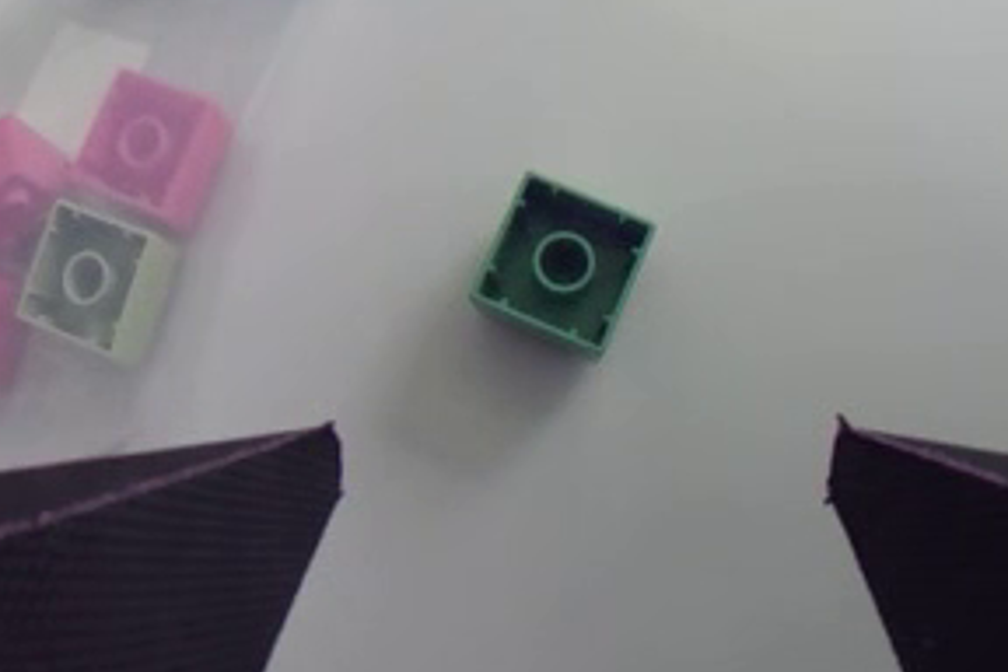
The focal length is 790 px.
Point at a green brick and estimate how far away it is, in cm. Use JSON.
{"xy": [565, 253], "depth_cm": 17.9}
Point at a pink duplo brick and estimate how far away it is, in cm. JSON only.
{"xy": [162, 131], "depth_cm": 17.4}
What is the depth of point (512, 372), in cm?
18.8
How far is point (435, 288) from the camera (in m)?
0.19
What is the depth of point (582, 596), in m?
0.17
